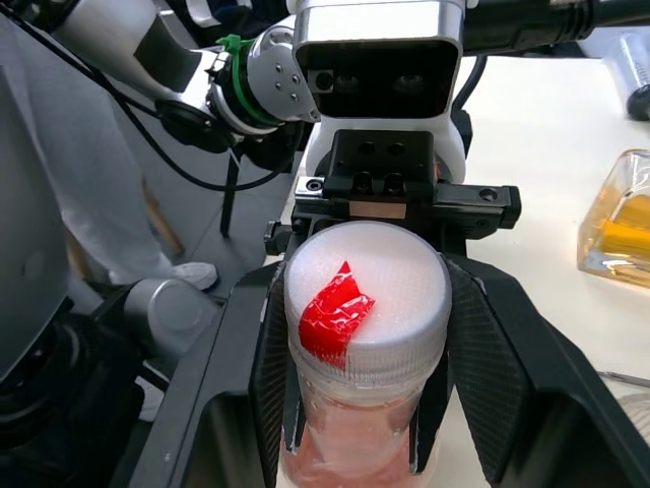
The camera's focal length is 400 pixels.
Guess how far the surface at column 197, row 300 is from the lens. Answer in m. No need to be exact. About 0.46 metres from the camera.
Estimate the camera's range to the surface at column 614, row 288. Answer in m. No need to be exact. About 0.31 metres from the camera.
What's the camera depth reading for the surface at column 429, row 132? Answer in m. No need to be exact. It's 0.13 metres away.
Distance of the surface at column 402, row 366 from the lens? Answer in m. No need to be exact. Around 0.08 metres.
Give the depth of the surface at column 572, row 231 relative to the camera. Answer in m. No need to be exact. It's roughly 0.35 metres from the lens.
